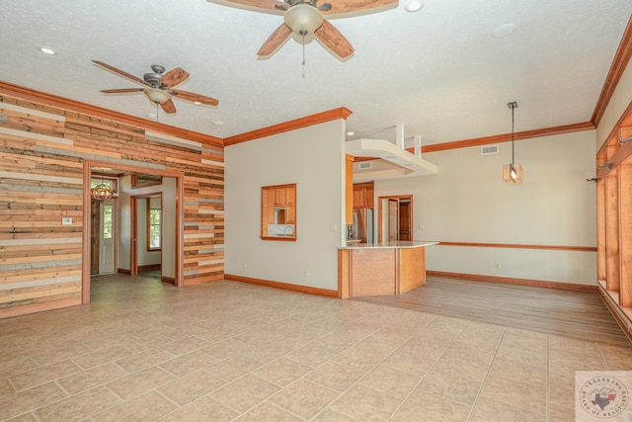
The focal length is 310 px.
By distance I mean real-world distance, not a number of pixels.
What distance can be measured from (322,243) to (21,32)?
450 cm

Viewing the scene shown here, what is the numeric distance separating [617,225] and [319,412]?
190 inches

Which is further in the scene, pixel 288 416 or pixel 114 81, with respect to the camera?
pixel 114 81

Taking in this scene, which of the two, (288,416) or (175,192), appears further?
(175,192)

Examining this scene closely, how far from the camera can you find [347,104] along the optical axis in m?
4.95

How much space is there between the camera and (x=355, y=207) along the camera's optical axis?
29.2ft

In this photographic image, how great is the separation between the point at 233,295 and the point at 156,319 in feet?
4.84

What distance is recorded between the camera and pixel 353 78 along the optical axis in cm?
405

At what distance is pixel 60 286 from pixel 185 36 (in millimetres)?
4132

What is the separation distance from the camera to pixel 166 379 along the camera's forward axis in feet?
8.43

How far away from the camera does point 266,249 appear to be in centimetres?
632

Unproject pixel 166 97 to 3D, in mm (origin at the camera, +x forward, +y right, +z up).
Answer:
(3729, -1775, 1348)

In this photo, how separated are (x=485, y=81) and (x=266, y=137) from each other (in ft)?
12.9

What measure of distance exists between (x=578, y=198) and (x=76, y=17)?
26.0ft

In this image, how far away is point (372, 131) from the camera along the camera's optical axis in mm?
6422

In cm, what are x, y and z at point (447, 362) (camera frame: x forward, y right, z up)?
(287, 120, -138)

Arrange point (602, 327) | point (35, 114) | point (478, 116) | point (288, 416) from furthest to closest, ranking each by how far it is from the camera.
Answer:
point (478, 116), point (35, 114), point (602, 327), point (288, 416)

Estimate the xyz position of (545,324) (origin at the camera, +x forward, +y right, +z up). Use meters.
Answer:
(3.91, 2.86, -1.41)

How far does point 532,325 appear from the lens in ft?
12.7

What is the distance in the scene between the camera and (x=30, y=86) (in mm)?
4309

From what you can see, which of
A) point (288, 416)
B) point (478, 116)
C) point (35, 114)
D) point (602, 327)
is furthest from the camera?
point (478, 116)

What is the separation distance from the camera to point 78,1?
8.81 feet

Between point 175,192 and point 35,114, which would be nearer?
point 35,114
